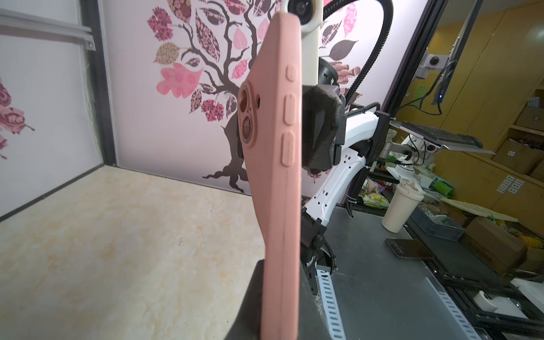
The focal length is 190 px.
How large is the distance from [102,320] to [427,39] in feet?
3.42

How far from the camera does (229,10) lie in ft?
1.97

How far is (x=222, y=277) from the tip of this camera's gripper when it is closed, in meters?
0.44

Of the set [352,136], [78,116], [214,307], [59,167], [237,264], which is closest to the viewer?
[352,136]

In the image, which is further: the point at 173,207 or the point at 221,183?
the point at 221,183

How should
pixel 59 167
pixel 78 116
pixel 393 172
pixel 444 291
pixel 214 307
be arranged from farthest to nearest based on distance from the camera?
pixel 393 172, pixel 78 116, pixel 59 167, pixel 444 291, pixel 214 307

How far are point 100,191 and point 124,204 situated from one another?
10.3 cm

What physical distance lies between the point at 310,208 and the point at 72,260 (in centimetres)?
54.8

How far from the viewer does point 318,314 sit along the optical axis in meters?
0.06

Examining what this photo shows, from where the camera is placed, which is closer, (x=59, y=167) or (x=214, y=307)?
(x=214, y=307)

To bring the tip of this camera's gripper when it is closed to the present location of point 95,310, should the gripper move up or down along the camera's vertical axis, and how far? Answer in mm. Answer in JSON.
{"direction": "down", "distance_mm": 209}

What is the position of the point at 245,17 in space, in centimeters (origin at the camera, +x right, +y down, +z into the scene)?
(-9.5, -43.1, 60.7)

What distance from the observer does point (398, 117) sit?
705 millimetres

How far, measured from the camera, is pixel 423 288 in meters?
0.56

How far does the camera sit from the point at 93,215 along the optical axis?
1.730 feet

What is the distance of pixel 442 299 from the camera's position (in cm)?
54.4

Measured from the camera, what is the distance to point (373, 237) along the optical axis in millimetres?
711

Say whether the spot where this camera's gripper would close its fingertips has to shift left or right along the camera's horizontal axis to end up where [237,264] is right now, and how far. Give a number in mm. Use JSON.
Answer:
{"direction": "left", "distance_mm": 97}

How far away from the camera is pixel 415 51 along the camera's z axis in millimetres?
612

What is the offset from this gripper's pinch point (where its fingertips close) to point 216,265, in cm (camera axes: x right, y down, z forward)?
(-14.9, 19.6, 38.8)

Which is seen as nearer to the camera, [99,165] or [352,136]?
[352,136]

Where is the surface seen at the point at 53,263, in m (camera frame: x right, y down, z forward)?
(-0.472, 0.203, 0.405)

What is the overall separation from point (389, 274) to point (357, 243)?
0.12 m

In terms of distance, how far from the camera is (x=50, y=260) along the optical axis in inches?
16.07

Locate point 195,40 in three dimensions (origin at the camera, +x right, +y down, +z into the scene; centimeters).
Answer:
(-26.7, -37.7, 63.3)

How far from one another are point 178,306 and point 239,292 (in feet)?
0.41

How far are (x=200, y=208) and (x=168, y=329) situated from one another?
1.085 ft
